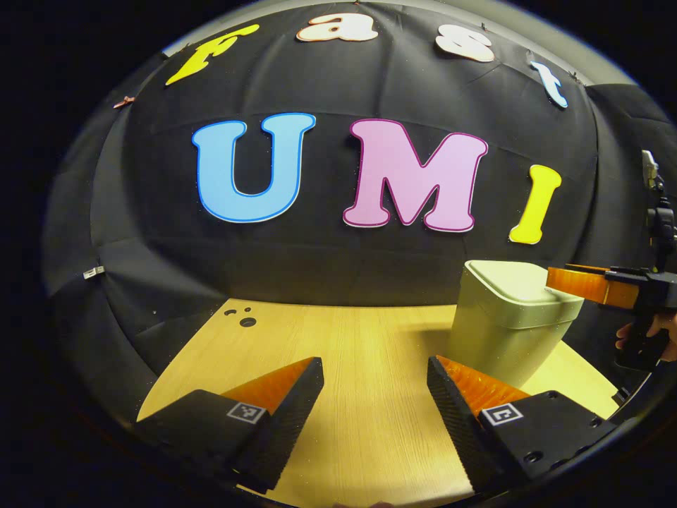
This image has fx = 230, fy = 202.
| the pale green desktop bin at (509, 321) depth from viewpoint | 8.9 inches |
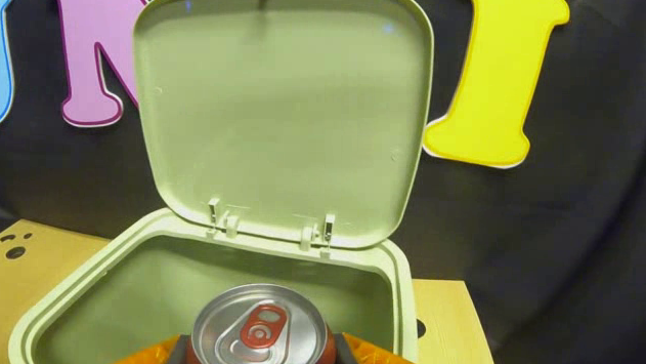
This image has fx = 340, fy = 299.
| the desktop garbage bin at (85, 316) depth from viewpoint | 6.1 inches |
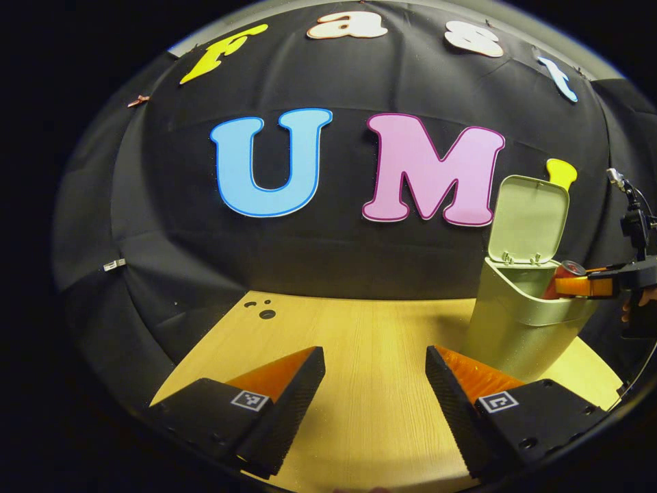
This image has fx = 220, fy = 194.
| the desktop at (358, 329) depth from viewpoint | 21.4 inches |
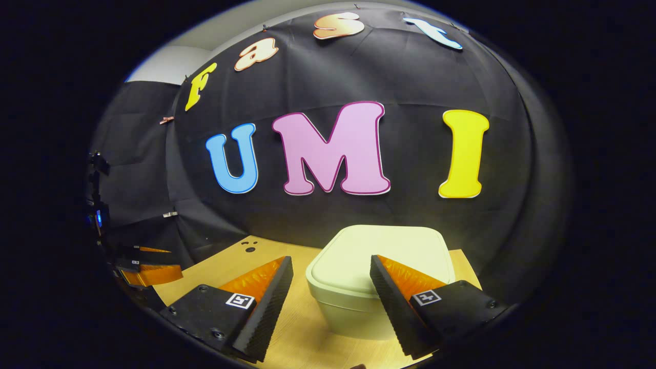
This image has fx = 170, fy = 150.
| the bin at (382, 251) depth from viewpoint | 9.2 inches |
